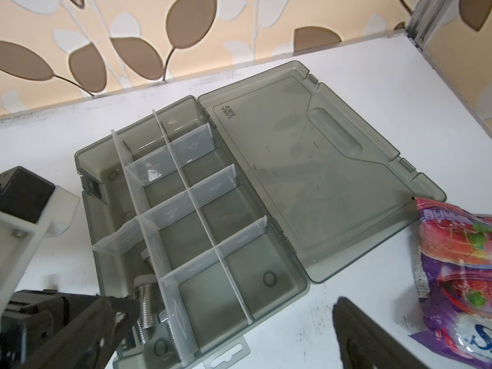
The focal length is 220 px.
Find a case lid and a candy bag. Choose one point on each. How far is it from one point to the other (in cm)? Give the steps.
Case lid: at (335, 184), depth ≈ 30.3 cm
Candy bag: at (474, 261), depth ≈ 20.8 cm
Gap in the image plane ≈ 10.7 cm
Depth gap = 30.3 - 20.8 = 9.5 cm
Distance = √(gap in the image plane² + depth gap²) = √(10.7² + 9.5²) = 14.3 cm
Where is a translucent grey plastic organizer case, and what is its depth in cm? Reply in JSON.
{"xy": [296, 182], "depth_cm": 31.2}
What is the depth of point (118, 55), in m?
0.42
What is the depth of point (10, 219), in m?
0.13
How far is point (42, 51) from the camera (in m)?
0.40
